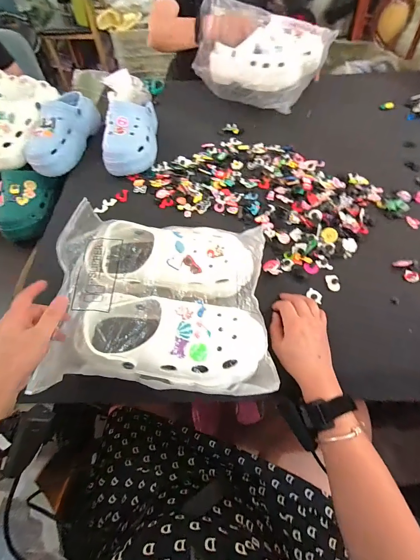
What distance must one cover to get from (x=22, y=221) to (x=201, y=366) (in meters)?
0.570

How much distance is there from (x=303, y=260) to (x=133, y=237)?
1.019 ft

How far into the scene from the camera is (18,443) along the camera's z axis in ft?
1.014

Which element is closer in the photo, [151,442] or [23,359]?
[23,359]

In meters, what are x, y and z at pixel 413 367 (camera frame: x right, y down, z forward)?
(0.349, 0.150, 0.487)

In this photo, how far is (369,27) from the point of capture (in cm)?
137.6

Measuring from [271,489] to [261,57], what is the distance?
0.935 m

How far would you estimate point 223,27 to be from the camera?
71.9 cm

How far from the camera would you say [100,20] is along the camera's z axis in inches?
79.00

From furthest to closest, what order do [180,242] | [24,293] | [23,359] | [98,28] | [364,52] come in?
[98,28]
[364,52]
[180,242]
[24,293]
[23,359]

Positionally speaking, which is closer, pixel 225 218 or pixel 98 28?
pixel 225 218

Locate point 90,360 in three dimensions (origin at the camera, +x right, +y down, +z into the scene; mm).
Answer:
(-165, 111, 394)

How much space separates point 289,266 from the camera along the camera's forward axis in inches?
20.80

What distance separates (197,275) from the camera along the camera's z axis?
437mm

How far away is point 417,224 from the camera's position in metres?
0.573

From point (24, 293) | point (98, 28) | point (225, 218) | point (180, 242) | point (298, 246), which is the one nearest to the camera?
point (24, 293)

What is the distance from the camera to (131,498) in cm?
48.0

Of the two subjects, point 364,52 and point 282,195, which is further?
point 364,52

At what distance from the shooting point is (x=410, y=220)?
0.580 m

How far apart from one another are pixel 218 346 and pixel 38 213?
1.935ft

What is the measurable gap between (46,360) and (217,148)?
60.8 cm

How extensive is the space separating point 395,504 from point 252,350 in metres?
0.220

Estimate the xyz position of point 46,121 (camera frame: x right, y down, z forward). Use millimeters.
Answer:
(-380, -369, 663)
